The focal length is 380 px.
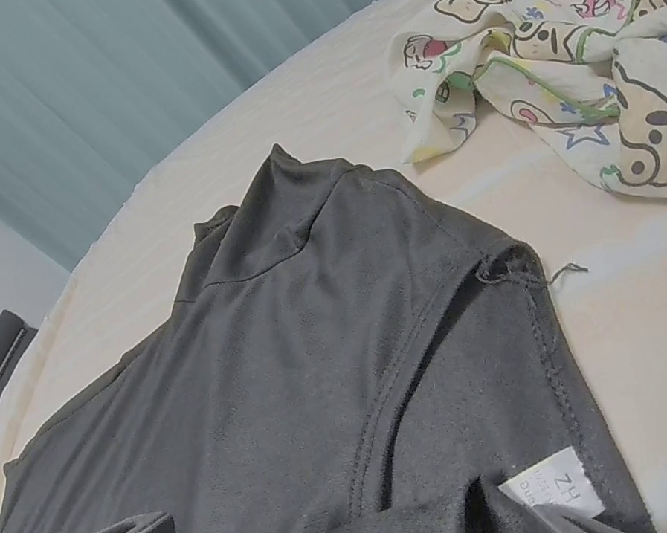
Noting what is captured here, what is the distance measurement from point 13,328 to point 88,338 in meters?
2.02

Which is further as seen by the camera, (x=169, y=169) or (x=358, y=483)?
(x=169, y=169)

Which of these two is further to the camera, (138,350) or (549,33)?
(138,350)

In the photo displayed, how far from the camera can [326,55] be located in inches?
28.80

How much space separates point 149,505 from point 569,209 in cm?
25.3

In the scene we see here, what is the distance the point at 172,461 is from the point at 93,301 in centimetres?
53.9

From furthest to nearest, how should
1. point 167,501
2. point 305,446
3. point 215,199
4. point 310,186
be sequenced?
point 215,199, point 310,186, point 167,501, point 305,446

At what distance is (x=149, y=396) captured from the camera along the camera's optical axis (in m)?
0.24

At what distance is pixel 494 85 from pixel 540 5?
0.231 ft

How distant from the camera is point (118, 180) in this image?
1870 millimetres

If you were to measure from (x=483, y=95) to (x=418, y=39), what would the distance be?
2.19 inches

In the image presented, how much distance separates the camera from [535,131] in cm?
18.7

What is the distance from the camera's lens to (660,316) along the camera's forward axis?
9.8 centimetres

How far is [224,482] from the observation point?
0.503 ft

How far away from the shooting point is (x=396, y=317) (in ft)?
0.51

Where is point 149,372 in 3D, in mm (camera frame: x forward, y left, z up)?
(262, 137, -75)

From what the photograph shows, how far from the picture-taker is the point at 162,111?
159.6cm

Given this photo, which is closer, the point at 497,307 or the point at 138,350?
the point at 497,307

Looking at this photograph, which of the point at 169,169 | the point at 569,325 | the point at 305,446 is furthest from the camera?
the point at 169,169

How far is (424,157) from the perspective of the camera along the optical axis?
0.734ft

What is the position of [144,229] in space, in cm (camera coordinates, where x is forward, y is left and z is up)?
(68.5, 35.2, 7.6)

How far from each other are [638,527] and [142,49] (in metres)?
1.87

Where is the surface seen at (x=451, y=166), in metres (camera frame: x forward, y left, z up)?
(0.215, -0.067, 0.058)
